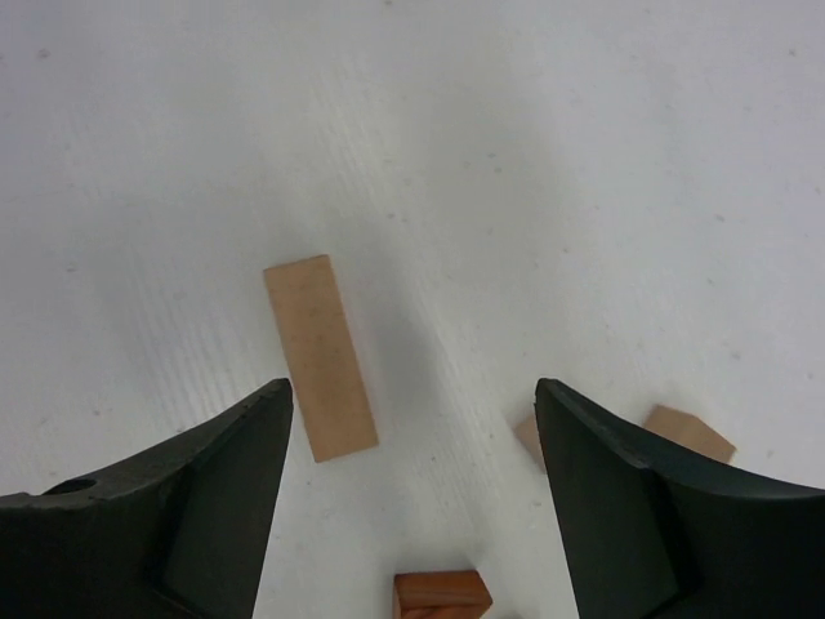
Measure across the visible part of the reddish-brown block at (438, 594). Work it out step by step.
Real size: about 4.3 cm
Edge pixels: (393, 594), (489, 594)
Size in the image = 489 - 393 = 96 px
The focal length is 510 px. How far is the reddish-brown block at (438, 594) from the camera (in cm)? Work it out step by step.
Distance = focal length * real size / size in the image = 510 * 4.3 / 96 = 22.8 cm
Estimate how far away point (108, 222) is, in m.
0.217
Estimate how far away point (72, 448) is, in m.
0.216
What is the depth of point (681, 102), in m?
0.257
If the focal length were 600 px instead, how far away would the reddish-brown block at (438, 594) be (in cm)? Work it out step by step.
Distance = focal length * real size / size in the image = 600 * 4.3 / 96 = 26.9 cm
